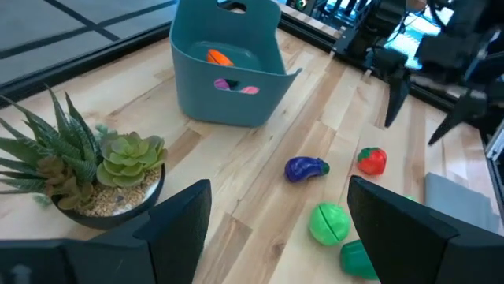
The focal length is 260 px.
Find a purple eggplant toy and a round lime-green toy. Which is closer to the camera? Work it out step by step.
Purple eggplant toy: pixel (303, 166), depth ≈ 36.4 cm
Round lime-green toy: pixel (329, 218), depth ≈ 30.3 cm
Compare the depths: 30.3 < 36.4
Answer: round lime-green toy
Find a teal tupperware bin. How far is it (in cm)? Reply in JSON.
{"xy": [209, 28], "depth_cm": 53.3}
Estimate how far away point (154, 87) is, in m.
0.434
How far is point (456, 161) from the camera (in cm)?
52.6
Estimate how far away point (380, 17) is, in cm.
58.5
